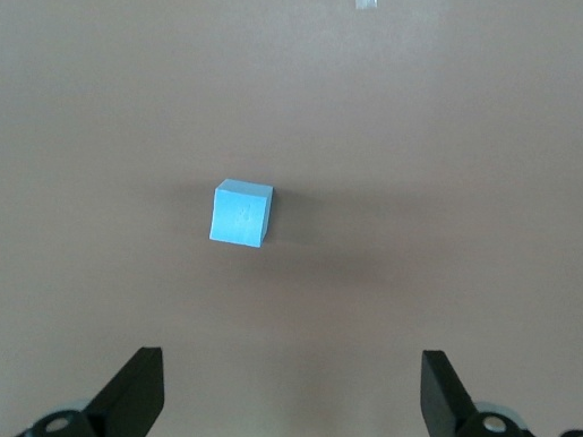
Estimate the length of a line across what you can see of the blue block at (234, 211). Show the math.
Real span ≈ 6.2 cm
Edges: (214, 209), (269, 217)
Apparent span = √((269 - 214)² + (217 - 209)²) = 56 px
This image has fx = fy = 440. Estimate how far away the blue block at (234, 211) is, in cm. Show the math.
Depth = focal length × real span / apparent span = 440 × 6.2 / 56 = 48.7 cm
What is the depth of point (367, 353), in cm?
59.9
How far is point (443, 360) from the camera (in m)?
0.15
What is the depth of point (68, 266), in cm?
57.5
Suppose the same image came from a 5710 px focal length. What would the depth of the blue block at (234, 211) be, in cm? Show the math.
Depth = focal length × real span / apparent span = 5710 × 6.2 / 56 = 632.2 cm
